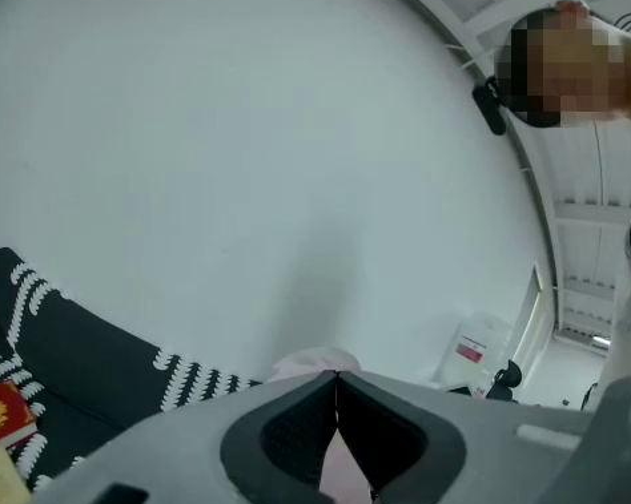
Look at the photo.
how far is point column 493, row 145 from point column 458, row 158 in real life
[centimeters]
56.2 centimeters
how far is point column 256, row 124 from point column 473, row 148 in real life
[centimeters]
119.8 centimeters
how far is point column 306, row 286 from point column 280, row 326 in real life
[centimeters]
16.0 centimeters
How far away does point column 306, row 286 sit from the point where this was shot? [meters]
0.655 meters
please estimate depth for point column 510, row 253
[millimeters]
1217 millimeters
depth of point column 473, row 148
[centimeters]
94.4 centimeters
